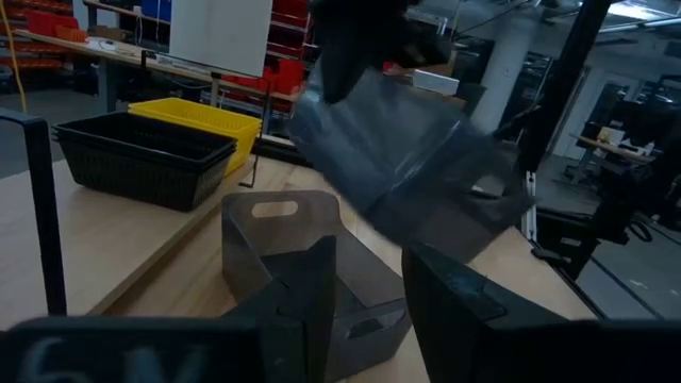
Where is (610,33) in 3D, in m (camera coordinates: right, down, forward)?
(3.018, -1.823, 3.848)

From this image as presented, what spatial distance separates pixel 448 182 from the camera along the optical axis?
0.197 meters

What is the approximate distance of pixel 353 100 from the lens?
0.748ft

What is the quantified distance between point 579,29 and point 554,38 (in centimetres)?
424.4

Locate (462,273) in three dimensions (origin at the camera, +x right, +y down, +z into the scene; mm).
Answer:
(27, 18, 77)

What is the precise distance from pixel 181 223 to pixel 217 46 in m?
0.316

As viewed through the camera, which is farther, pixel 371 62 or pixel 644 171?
pixel 644 171

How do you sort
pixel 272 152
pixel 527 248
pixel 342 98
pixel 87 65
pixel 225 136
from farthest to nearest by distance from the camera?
pixel 87 65, pixel 272 152, pixel 527 248, pixel 225 136, pixel 342 98

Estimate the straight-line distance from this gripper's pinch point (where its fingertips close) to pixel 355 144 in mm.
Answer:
118

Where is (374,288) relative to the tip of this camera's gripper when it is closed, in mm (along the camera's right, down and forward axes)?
(24, 84, 268)

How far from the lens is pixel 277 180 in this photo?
64.4 cm

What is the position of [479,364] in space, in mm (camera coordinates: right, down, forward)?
(24, 30, 60)

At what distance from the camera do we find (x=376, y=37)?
9.87 inches

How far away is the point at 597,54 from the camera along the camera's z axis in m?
3.934

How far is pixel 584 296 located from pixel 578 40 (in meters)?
0.468

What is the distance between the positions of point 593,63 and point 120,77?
189.92 inches

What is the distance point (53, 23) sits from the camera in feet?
7.048

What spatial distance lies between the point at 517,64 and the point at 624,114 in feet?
4.128

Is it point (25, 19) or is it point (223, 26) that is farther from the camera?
point (25, 19)

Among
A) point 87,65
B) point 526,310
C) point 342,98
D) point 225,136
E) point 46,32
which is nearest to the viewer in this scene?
point 526,310

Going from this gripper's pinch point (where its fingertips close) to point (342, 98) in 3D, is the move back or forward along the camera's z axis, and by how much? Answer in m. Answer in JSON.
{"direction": "forward", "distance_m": 0.123}

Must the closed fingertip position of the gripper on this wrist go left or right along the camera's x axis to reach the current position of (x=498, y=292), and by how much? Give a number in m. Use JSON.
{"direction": "right", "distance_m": 0.021}

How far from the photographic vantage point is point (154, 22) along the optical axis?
12.318 ft

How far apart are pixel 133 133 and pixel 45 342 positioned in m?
0.477

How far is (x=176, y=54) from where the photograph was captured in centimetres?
54.8

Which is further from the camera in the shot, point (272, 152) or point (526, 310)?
point (272, 152)

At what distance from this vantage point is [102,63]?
2341mm
